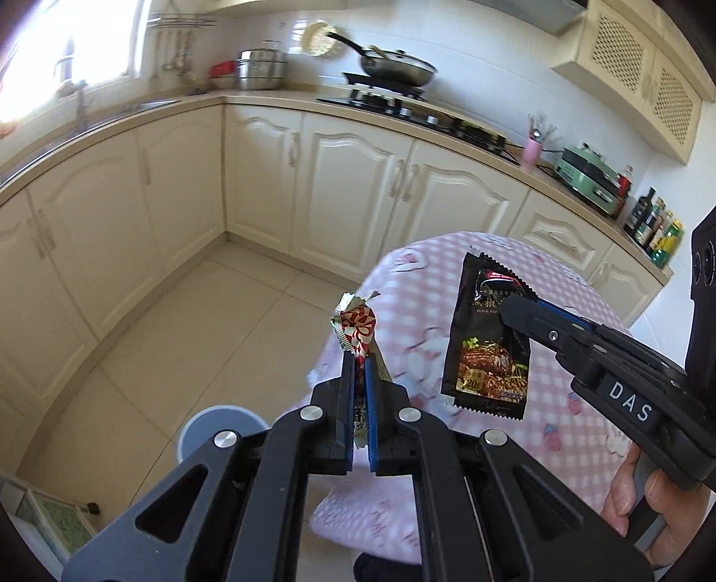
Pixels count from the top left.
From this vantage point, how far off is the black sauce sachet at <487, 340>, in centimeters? Maybe 13.8 cm.
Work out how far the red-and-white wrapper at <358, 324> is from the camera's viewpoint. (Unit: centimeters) It's 12.8 cm away.
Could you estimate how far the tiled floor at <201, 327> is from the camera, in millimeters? 996 mm, roughly.
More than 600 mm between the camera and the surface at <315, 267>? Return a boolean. true
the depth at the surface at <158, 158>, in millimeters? It's about 718 mm away.
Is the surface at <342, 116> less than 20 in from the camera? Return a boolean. false
